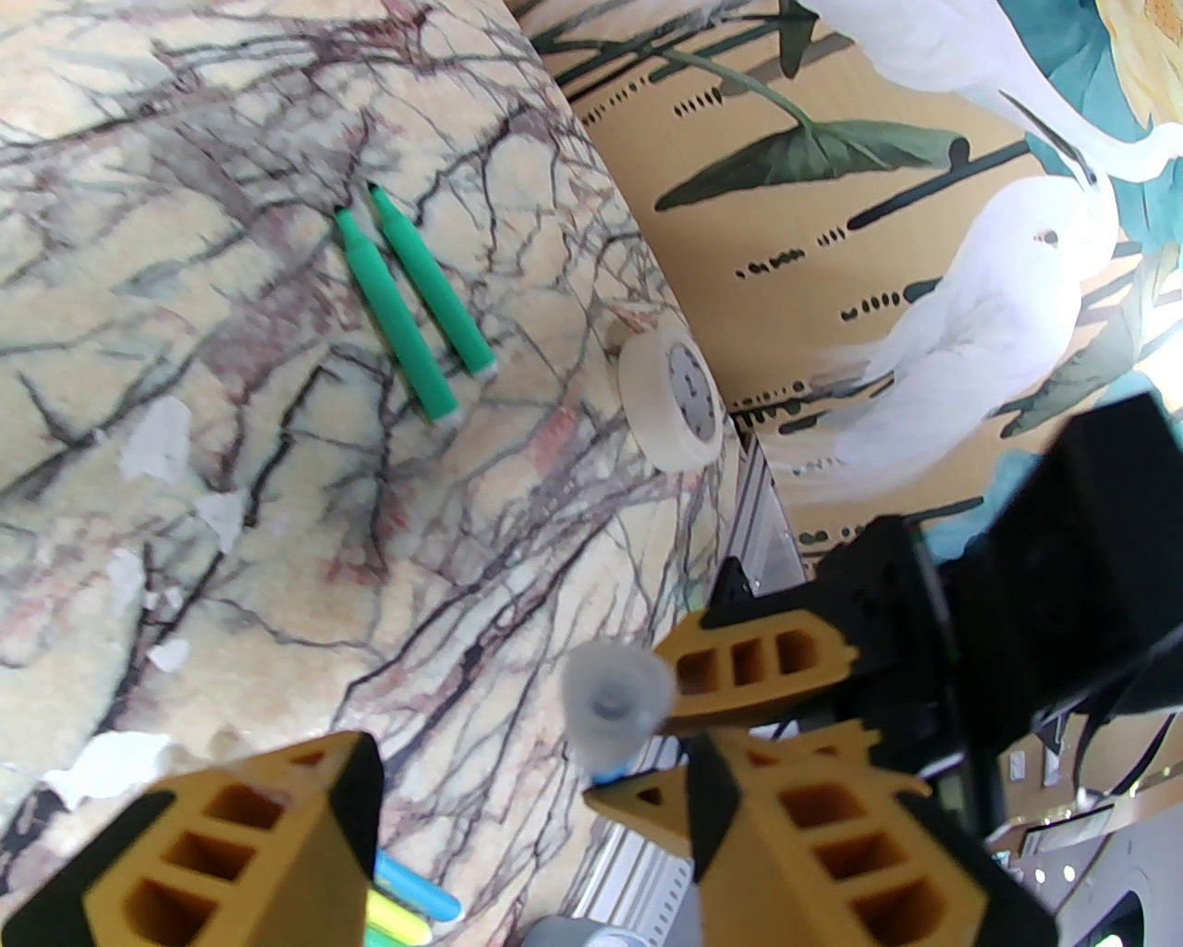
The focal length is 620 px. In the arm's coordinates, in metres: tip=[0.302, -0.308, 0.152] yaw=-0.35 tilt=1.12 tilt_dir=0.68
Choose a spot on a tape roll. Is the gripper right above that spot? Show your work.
Tape roll: pixel (667, 386)
Where the gripper would land: (205, 700)
Error right in the picture ≈ 0.288 m
Error up in the picture ≈ 0.226 m
Picture right, in the arm's axes = (cos(yaw), sin(yaw)) = (cos(-0.35), sin(-0.35)) = (0.939, -0.343)
Picture up, in the arm's axes = (-sin(yaw), cos(yaw)) = (0.343, 0.939)
Move = error right · picture right + error up · picture up = 0.288 · (0.939, -0.343) + 0.226 · (0.343, 0.939) = (0.348, 0.113) m
Target = tip + move = (0.302, -0.308) + (0.348, 0.113) = (0.650, -0.195) m
Distance to move = √(0.348² + 0.113²) = 0.366 m
Lined up (within 0.02 m)? 0.366 ≥ 0.02, so no
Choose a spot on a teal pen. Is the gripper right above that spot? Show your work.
Teal pen: pixel (425, 274)
Where the gripper would land: (205, 700)
Error right in the picture ≈ 0.076 m
Error up in the picture ≈ 0.212 m
Picture right, in the arm's axes = (cos(yaw), sin(yaw)) = (cos(-0.35), sin(-0.35)) = (0.939, -0.343)
Picture up, in the arm's axes = (-sin(yaw), cos(yaw)) = (0.343, 0.939)
Move = error right · picture right + error up · picture up = 0.076 · (0.939, -0.343) + 0.212 · (0.343, 0.939) = (0.144, 0.173) m
Target = tip + move = (0.302, -0.308) + (0.144, 0.173) = (0.446, -0.135) m
Distance to move = √(0.144² + 0.173²) = 0.225 m
Lined up (within 0.02 m)? 0.225 ≥ 0.02, so no
